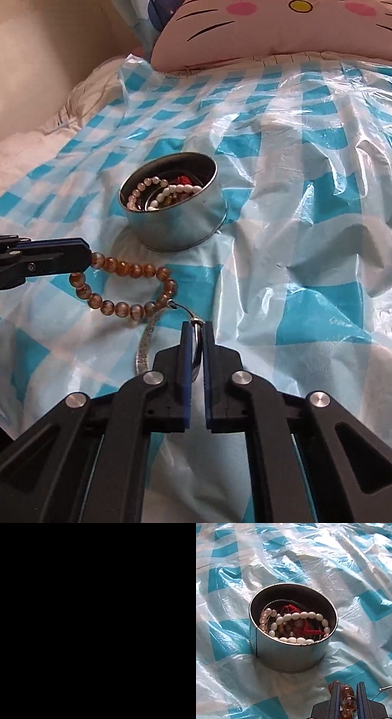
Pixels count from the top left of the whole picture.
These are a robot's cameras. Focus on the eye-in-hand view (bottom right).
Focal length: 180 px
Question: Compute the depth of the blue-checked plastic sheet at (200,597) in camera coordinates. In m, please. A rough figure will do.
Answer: 0.23 m

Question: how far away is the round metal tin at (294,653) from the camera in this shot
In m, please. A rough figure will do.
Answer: 0.17 m

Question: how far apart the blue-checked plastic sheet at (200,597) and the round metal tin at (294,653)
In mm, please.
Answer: 164 mm

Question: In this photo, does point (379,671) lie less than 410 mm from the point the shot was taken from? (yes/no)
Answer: Yes

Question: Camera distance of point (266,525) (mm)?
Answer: 457 mm

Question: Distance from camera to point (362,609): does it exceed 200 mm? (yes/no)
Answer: Yes

